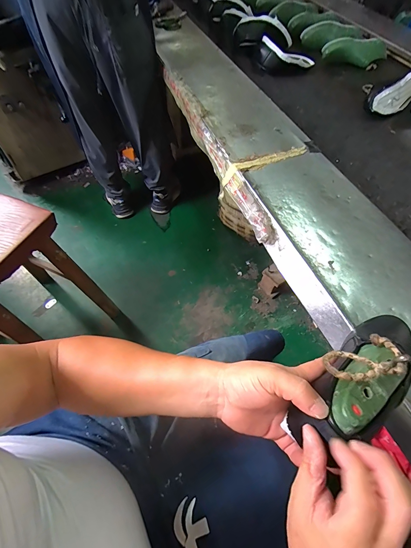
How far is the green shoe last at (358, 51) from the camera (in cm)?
103.1
